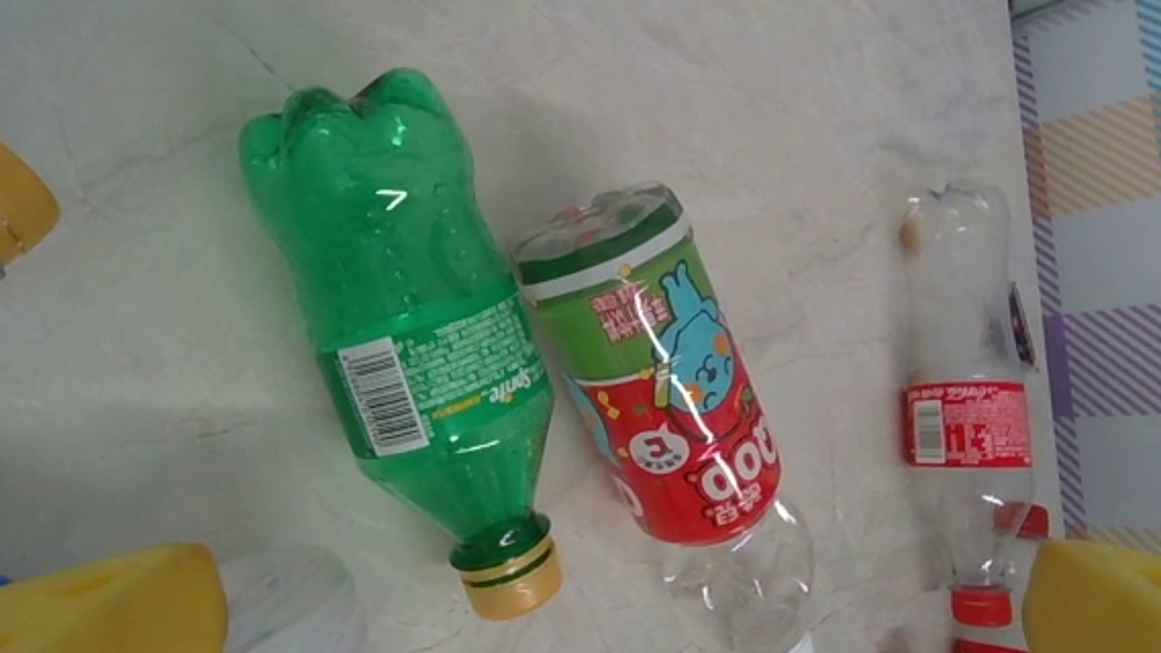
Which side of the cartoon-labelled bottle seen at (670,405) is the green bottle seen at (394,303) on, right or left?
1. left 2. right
1
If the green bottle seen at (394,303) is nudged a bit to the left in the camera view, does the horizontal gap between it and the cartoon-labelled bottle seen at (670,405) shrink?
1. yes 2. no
2
